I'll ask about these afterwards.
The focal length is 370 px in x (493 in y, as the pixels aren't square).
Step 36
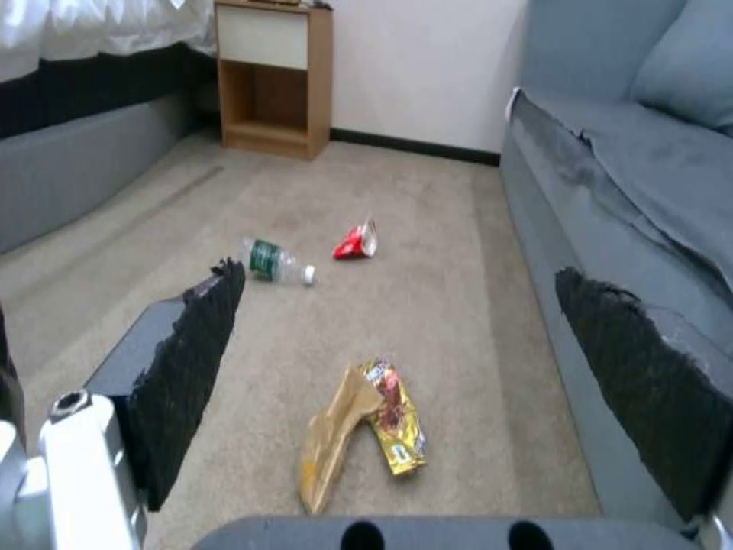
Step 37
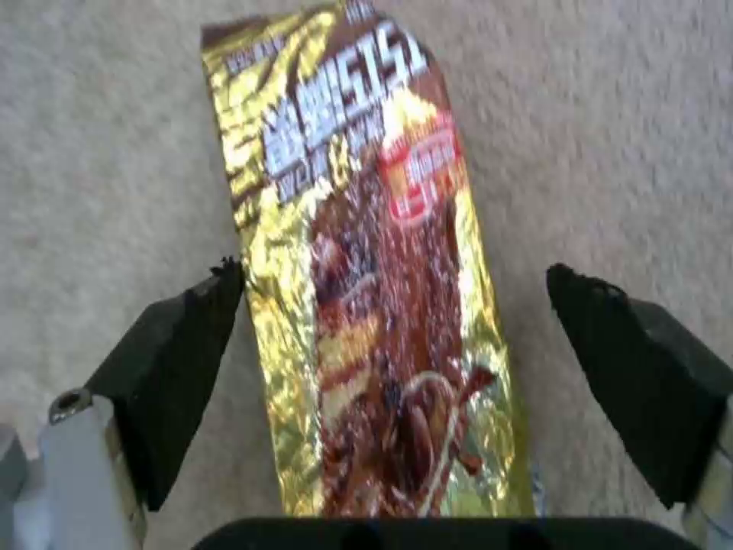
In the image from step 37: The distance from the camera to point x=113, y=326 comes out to 5 inches.
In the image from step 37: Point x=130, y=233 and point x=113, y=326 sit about 1 inch from each other.
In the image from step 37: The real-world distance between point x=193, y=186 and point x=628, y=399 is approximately 6 inches.
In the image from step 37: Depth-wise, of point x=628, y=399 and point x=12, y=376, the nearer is point x=628, y=399.
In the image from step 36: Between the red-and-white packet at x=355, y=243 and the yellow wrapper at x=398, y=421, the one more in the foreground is the yellow wrapper.
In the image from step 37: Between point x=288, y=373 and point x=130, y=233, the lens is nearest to point x=288, y=373.
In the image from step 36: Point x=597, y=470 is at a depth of 21 inches.
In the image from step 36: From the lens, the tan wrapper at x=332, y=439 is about 20 inches away.
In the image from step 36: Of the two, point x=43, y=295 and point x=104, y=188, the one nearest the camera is point x=43, y=295.
